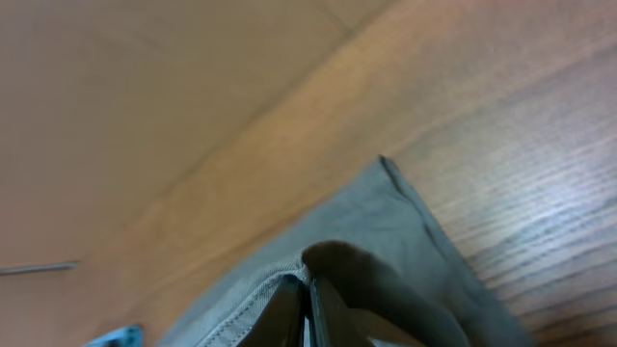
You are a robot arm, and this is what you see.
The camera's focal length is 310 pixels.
Is the point at (275, 96) further back in the scene than the point at (58, 230)? no
How far is the point at (415, 20) from me, looking through this camera in mm? That's 307 millimeters.
The point at (44, 90) vs the point at (26, 205), which is nearer the lens? The closer one is the point at (44, 90).
From the point at (275, 96), how far is the point at (26, 205) in mm? Close to 433 millimeters.
ok so the point at (203, 178) and the point at (534, 93), which one is further away from the camera in this shot The point at (203, 178) is further away.
Can you measure the point at (58, 230) to the point at (44, 90) in mm? roughly 373 millimeters
